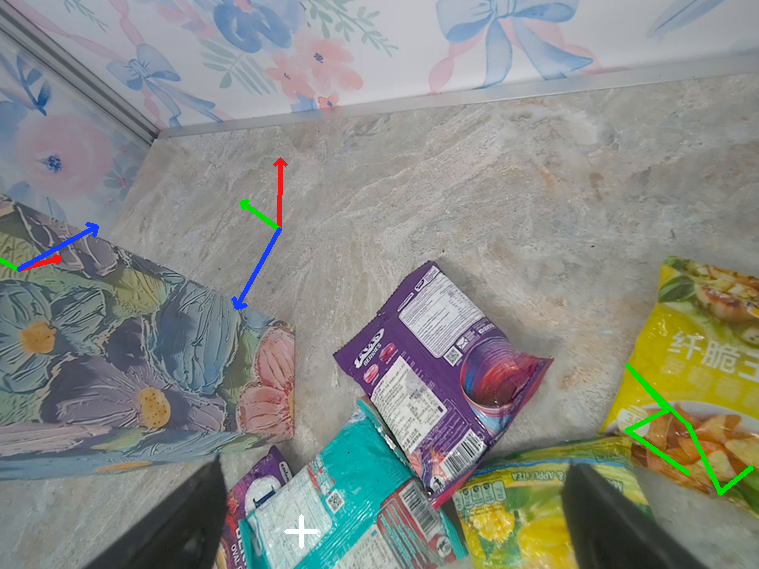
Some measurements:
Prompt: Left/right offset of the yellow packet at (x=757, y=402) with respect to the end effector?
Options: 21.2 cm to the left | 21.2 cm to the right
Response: 21.2 cm to the right

